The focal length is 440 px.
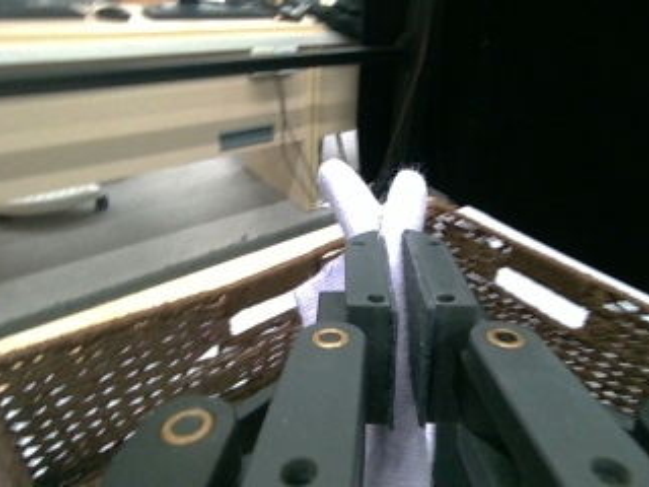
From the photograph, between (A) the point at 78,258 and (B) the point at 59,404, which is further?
(A) the point at 78,258

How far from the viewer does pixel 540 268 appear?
0.36 m

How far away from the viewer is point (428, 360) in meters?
0.08

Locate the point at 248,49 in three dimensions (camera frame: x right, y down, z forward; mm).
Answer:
(-236, -606, 1386)

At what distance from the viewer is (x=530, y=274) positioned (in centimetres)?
36.7

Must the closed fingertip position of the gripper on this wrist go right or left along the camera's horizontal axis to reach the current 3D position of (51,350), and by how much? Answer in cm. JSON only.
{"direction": "left", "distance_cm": 17.6}

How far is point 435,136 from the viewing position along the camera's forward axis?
1.66 meters

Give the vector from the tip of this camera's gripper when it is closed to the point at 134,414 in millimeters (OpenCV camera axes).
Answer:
(-151, 115, 208)

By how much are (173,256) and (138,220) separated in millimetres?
326

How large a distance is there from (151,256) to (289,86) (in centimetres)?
78.9

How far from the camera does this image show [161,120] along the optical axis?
1.41 meters

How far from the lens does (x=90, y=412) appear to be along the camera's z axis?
30.1cm

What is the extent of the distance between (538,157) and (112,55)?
1271mm

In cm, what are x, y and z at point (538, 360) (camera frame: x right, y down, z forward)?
(3.2, 1.7, 6.4)

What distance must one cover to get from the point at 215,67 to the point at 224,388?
3.087 feet

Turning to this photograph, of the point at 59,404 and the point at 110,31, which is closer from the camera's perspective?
the point at 59,404

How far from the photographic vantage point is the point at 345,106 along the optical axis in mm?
1780

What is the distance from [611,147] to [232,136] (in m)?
1.20

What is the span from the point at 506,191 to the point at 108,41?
51.30 inches

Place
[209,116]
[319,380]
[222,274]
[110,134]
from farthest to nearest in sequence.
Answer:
[209,116]
[110,134]
[222,274]
[319,380]

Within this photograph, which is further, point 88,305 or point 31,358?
point 88,305

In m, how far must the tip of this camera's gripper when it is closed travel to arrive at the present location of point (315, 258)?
0.25

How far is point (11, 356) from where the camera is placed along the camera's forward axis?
0.834ft

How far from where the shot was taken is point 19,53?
1095 millimetres

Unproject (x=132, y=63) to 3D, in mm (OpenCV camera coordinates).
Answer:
(-440, -414, 1034)

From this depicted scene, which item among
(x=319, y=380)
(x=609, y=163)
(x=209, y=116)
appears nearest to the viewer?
(x=319, y=380)

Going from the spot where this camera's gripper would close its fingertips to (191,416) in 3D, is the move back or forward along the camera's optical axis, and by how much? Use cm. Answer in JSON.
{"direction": "back", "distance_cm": 5.4}
